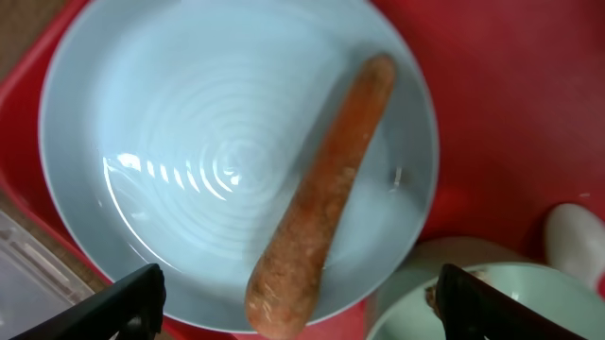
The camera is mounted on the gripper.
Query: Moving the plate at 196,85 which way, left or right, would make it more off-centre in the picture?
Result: left
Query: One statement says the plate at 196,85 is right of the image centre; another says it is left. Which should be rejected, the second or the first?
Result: the first
